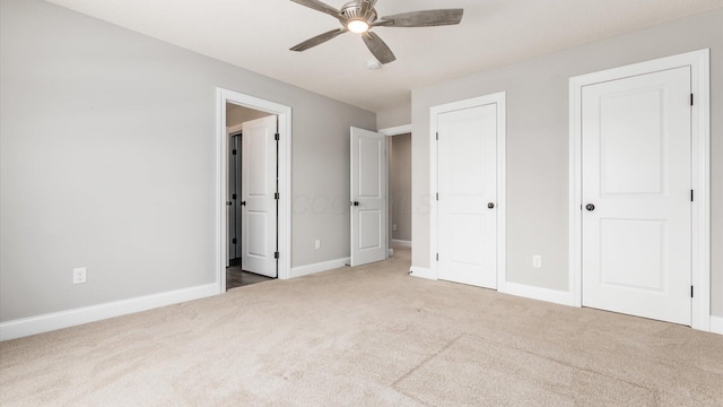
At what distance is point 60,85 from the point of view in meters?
2.51

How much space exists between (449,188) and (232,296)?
2677mm

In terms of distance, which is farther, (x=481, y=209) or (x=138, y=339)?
(x=481, y=209)

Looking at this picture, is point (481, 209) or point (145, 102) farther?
point (481, 209)

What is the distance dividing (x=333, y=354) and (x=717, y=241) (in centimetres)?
295

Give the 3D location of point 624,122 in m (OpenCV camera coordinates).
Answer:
(2.25, -0.69, 2.85)

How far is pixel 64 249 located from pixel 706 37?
5146 millimetres

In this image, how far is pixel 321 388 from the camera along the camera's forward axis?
67.1 inches

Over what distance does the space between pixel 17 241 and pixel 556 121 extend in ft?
14.8

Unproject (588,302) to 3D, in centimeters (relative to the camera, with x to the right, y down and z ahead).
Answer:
(208, 91, 305)

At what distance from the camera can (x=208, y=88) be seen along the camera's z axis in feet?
11.0

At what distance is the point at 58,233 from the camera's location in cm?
250

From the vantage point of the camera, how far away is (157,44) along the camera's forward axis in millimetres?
3006

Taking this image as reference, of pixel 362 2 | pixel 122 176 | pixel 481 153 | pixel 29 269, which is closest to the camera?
pixel 362 2

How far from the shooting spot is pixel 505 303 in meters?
3.15

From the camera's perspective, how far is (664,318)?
8.79ft

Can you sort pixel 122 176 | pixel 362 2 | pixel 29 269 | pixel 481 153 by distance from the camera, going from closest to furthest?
pixel 362 2 < pixel 29 269 < pixel 122 176 < pixel 481 153

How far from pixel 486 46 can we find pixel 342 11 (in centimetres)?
168

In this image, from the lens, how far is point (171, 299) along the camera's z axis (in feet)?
10.1

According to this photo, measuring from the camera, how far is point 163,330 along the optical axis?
2.46 meters

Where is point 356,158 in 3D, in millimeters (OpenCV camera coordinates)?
(-74, -649, 4840)

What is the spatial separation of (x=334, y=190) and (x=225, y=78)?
6.60 ft

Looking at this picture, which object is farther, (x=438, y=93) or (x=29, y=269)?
(x=438, y=93)
